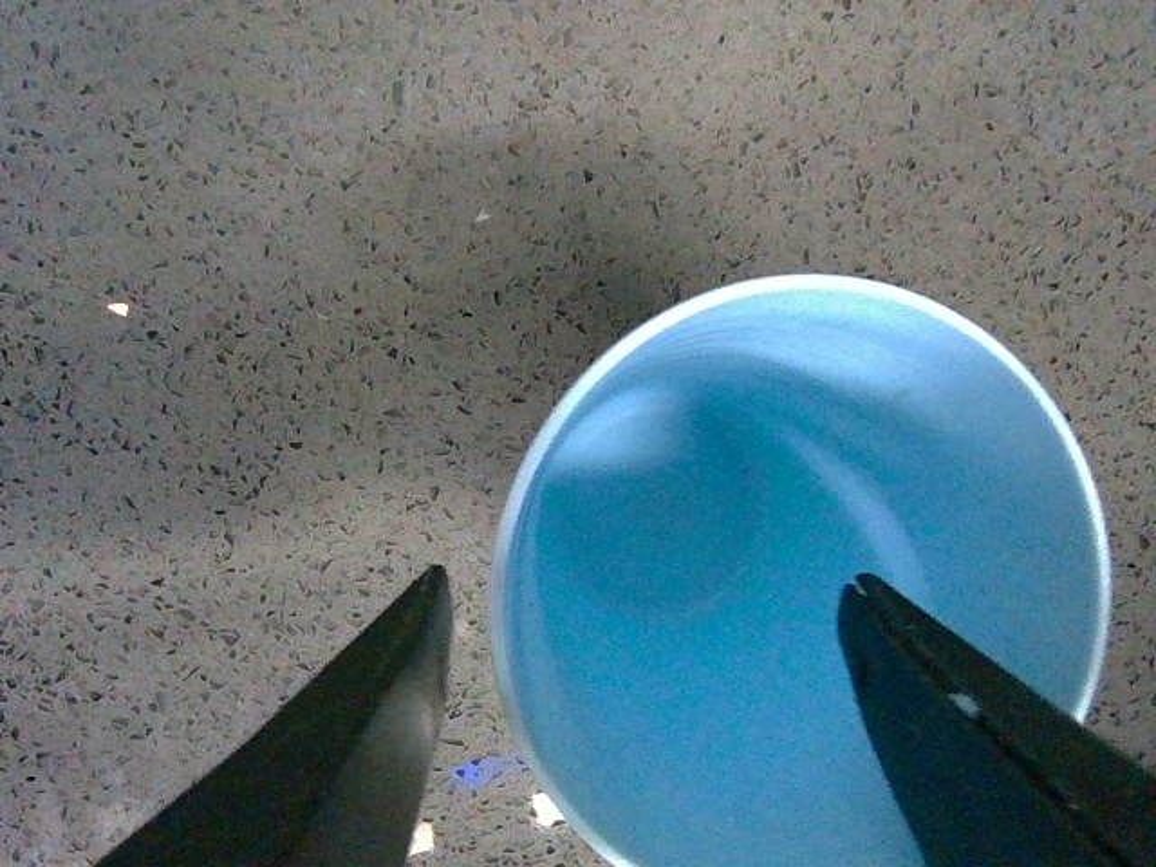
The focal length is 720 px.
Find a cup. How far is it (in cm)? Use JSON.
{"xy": [656, 605], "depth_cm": 16.5}
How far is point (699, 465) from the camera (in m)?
0.167
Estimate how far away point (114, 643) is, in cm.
15.3
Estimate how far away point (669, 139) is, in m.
0.169
